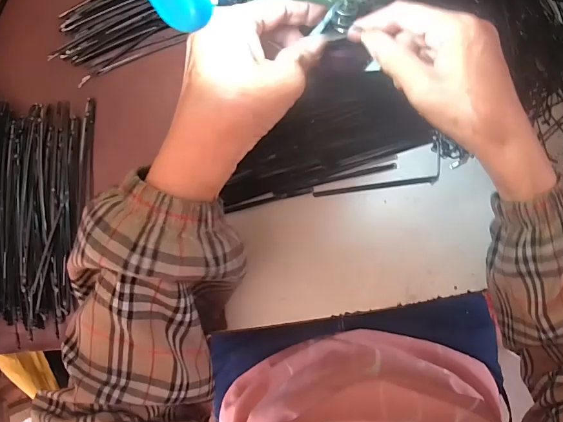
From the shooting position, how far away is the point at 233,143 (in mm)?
204

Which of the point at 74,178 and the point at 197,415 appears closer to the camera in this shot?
the point at 197,415

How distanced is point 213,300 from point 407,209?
16.7 cm

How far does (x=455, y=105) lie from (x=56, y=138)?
14.02 inches

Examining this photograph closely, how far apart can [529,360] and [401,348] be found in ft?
0.467

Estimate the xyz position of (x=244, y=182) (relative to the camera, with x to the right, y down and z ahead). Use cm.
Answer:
(-3.0, -2.4, 32.7)

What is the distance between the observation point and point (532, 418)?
0.738ft

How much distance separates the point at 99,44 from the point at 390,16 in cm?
28.3

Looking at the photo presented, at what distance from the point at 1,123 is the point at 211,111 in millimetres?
315

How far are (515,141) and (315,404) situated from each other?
0.847 feet

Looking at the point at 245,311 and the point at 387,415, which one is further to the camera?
the point at 245,311

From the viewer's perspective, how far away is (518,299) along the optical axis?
0.225 metres

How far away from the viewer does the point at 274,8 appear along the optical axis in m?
0.221

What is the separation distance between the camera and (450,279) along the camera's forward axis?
0.968 feet

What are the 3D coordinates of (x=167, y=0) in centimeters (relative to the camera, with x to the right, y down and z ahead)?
(-4.5, -8.0, 13.1)

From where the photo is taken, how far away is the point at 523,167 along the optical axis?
0.197 metres

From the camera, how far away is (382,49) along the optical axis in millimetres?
236

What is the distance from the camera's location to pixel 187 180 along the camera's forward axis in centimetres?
19.5

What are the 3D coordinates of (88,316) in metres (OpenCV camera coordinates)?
(-0.120, 0.060, 0.217)

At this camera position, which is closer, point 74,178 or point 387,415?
point 387,415

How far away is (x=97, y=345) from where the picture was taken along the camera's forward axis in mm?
217
